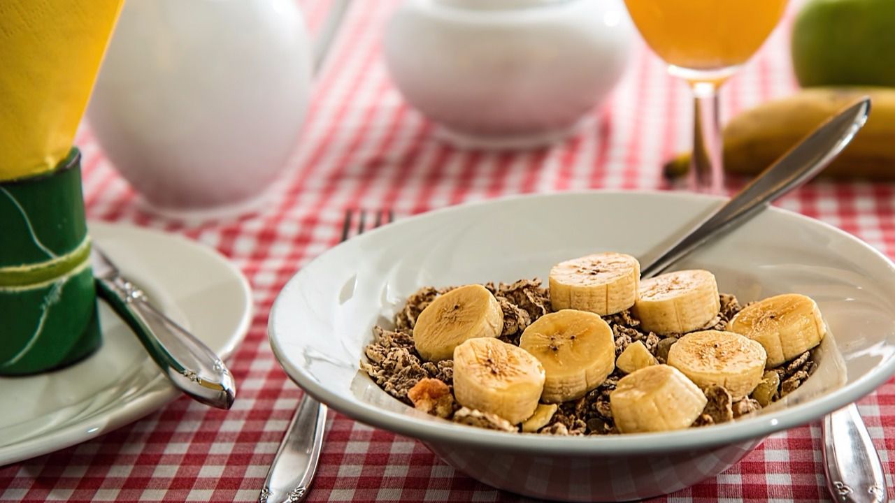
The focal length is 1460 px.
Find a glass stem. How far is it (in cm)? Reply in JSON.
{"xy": [707, 142], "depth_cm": 73.4}
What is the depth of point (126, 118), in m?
0.750
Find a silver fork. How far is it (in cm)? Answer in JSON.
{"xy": [306, 422], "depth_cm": 55.7}
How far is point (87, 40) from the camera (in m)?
0.561
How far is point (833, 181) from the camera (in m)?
0.793
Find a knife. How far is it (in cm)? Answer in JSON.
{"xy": [166, 338], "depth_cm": 57.8}
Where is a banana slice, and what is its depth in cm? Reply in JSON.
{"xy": [571, 352], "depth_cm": 50.5}
